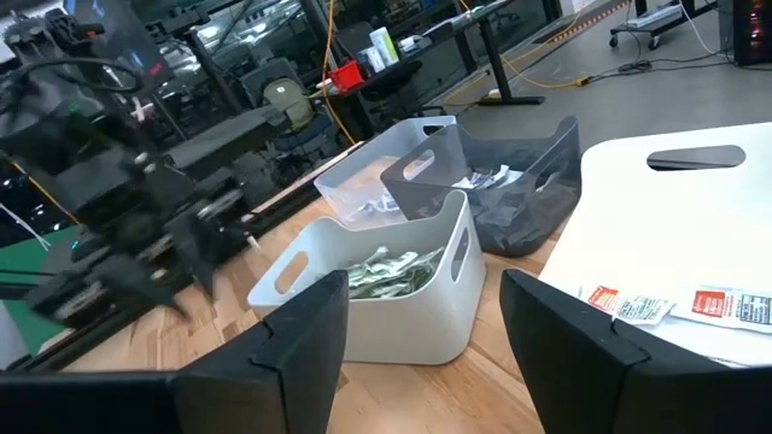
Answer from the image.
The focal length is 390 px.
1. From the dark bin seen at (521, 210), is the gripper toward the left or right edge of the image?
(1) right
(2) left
(2) left
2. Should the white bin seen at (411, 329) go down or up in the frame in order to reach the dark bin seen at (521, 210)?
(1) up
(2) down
(1) up
